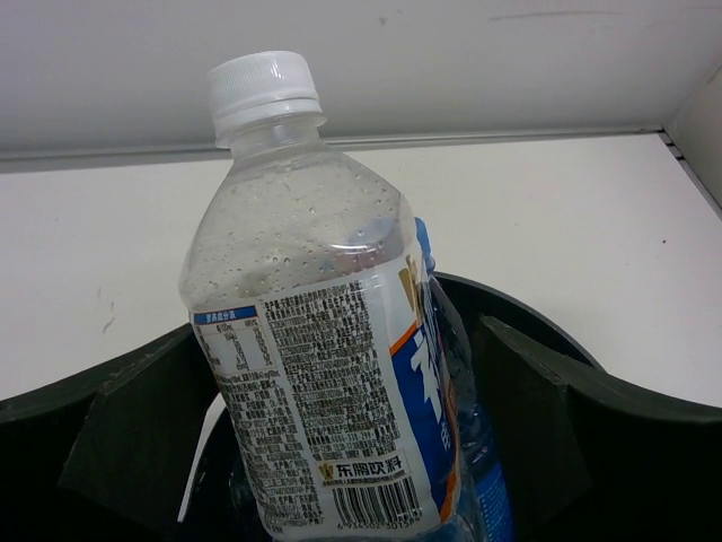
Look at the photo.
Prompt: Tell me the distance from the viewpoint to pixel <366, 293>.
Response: Roughly 10.4 cm.

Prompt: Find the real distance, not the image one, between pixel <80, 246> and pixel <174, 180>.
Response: My estimate is 12.8 cm.

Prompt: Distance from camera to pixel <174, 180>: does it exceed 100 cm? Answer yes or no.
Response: No.

